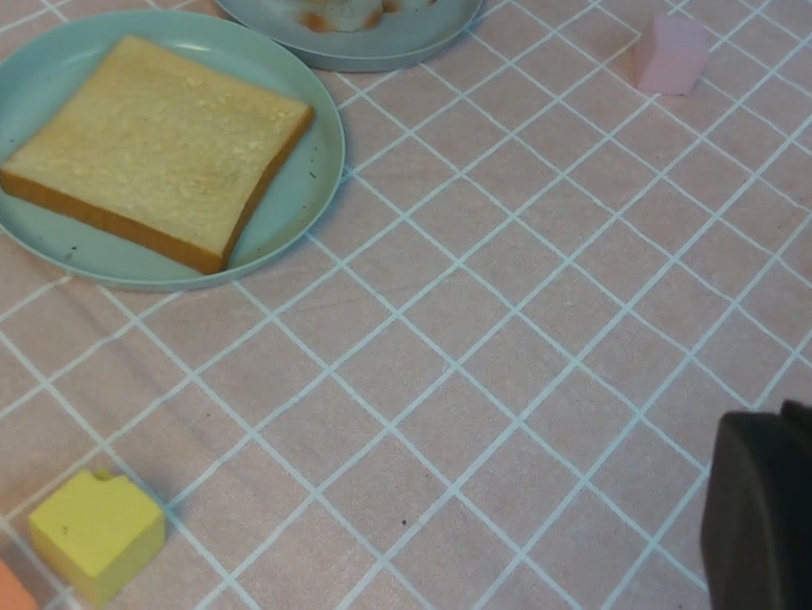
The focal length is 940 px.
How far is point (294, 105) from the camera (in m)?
0.517
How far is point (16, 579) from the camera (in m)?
0.336
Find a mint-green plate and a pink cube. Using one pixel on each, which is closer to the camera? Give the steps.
Mint-green plate: pixel (41, 74), depth ≈ 51.5 cm
Pink cube: pixel (672, 43), depth ≈ 58.4 cm
Compare the depths: 51.5 < 58.4
Answer: mint-green plate
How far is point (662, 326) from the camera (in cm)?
49.8
